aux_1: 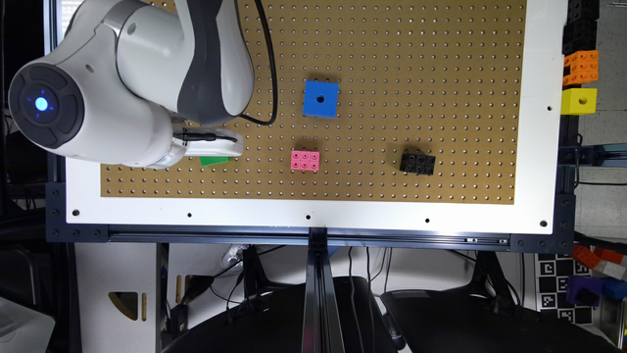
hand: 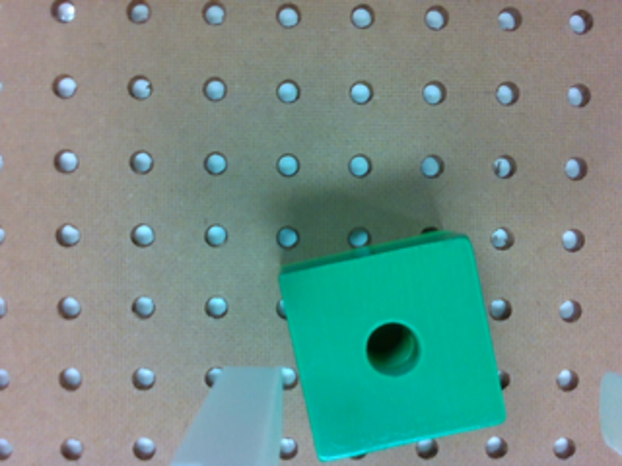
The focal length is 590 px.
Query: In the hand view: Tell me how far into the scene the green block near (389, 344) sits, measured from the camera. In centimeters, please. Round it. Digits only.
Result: 20
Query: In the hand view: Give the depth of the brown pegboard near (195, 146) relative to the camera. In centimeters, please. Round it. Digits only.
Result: 21
